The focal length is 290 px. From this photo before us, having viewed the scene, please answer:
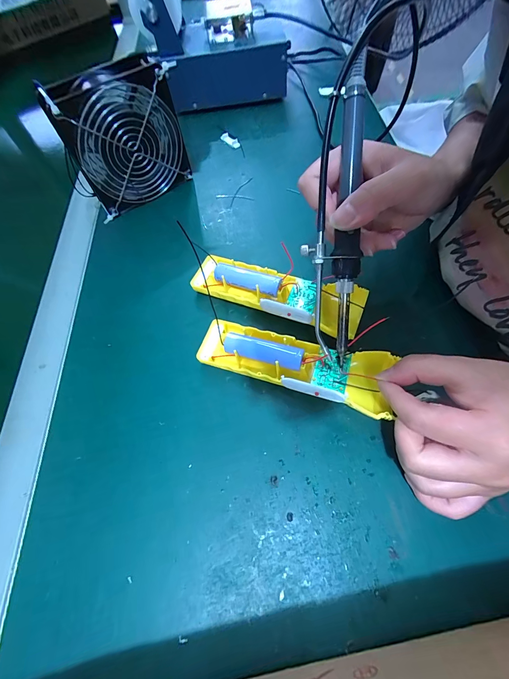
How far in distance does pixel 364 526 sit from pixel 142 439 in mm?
179

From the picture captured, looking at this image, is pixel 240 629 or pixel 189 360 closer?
pixel 240 629

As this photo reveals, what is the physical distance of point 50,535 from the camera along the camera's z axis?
212 millimetres

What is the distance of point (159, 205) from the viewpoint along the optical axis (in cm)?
37.5

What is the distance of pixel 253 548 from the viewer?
20.2 centimetres

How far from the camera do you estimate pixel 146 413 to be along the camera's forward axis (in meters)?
0.252

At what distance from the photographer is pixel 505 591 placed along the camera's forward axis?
180mm

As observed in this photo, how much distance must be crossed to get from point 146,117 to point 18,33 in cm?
58.2

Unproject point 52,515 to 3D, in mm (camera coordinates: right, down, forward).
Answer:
(-151, 132, 218)

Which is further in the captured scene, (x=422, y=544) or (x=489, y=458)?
(x=422, y=544)

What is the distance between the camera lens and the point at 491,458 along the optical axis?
0.160 metres

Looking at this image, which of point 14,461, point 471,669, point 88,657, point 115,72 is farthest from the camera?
point 115,72

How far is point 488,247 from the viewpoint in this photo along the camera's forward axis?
0.772 ft

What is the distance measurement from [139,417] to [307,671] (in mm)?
195

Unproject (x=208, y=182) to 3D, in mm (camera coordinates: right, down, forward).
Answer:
(-61, -207, 386)

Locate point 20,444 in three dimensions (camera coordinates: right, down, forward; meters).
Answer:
(-0.195, 0.087, 0.244)

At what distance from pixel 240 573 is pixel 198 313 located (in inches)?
8.38

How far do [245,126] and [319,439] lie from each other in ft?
1.452

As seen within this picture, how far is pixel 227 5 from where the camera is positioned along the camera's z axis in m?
0.401

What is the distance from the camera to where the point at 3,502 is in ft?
0.736

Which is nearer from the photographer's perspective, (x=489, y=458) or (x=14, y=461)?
(x=489, y=458)

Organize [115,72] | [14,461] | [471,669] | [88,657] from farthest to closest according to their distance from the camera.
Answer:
[115,72], [14,461], [88,657], [471,669]

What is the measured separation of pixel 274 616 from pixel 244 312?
22.9 cm
